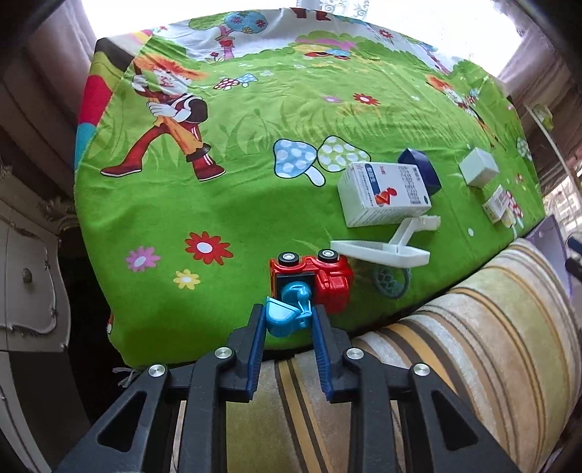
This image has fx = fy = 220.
Measured in 3D, the distance from point (431,189) to point (310,219) is 5.2 in.
From the camera's viewpoint, the closer of point (131,326) and point (271,166) is point (131,326).
The distance from the camera to point (310,219) exceeds that to point (233,373) by 4.5 in.
